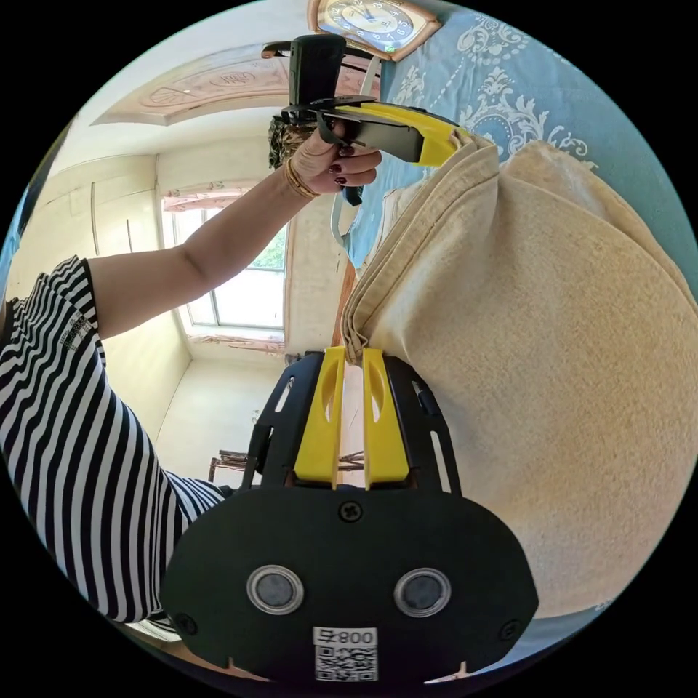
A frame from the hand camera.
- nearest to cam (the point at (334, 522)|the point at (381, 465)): the point at (334, 522)
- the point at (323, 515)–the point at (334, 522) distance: 3 millimetres
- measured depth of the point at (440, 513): 43 millimetres
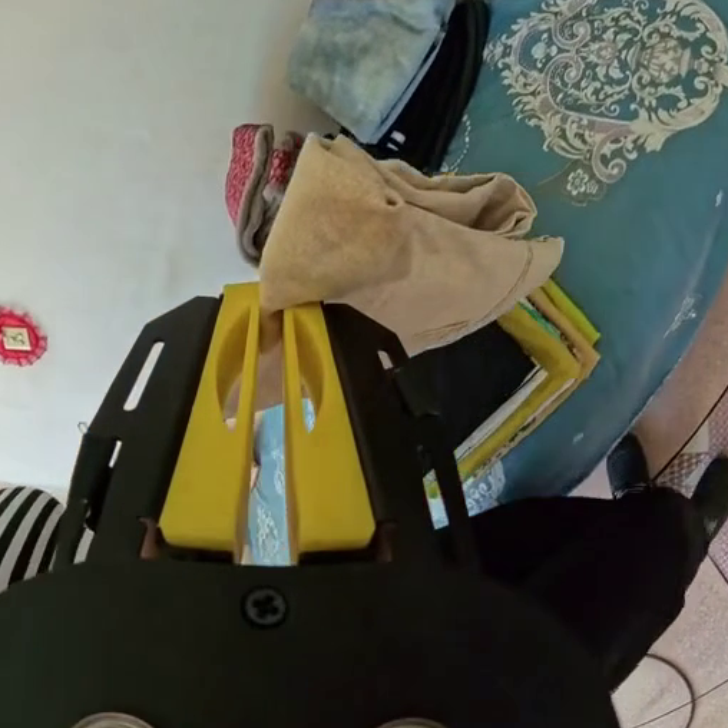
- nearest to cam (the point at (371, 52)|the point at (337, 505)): the point at (337, 505)
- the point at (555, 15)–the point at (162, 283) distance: 1451 millimetres
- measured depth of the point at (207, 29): 846 millimetres
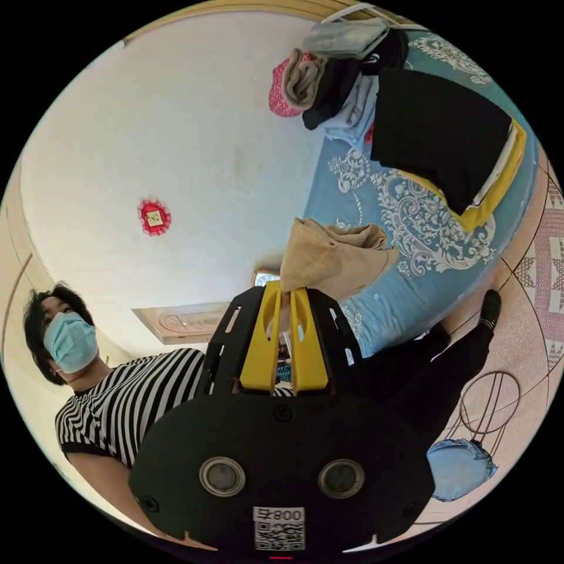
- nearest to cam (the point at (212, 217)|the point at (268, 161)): the point at (268, 161)
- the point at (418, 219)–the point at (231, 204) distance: 1083 millimetres
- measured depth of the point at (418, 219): 429 millimetres
